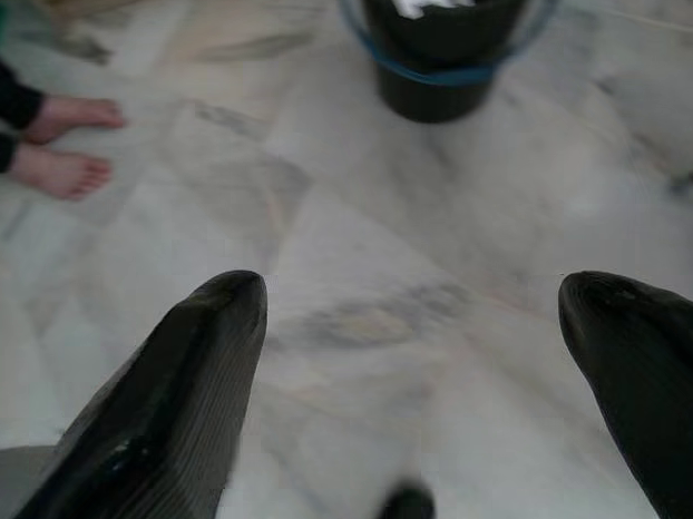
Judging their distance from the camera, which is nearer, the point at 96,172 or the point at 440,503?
the point at 440,503

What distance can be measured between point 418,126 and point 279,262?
37.1 cm

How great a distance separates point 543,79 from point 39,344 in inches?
42.02

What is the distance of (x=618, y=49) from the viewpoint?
34.34 inches

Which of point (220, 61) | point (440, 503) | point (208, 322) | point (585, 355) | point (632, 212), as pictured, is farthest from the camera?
point (220, 61)

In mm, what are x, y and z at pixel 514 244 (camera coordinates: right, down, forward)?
(290, -27, 782)

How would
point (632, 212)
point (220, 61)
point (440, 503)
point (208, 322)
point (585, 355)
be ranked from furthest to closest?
point (220, 61)
point (632, 212)
point (440, 503)
point (585, 355)
point (208, 322)

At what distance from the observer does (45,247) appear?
866 mm

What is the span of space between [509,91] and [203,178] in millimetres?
616

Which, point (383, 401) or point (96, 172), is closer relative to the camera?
point (383, 401)

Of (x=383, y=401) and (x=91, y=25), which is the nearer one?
(x=383, y=401)

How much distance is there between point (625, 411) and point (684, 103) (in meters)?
1.01

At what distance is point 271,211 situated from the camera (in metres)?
0.83

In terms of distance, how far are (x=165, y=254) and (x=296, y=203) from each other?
0.26 meters

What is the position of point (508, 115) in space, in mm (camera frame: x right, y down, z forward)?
(309, -277, 856)

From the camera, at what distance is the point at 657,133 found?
32.75 inches

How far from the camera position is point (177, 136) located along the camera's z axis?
35.25 inches

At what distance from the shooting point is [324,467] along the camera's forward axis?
26.29 inches

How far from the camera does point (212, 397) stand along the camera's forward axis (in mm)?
70

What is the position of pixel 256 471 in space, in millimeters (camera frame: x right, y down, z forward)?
(-134, 315, 675)

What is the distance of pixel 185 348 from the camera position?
6.4cm

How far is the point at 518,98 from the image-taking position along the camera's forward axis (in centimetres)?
86.2

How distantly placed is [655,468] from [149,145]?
97.3cm
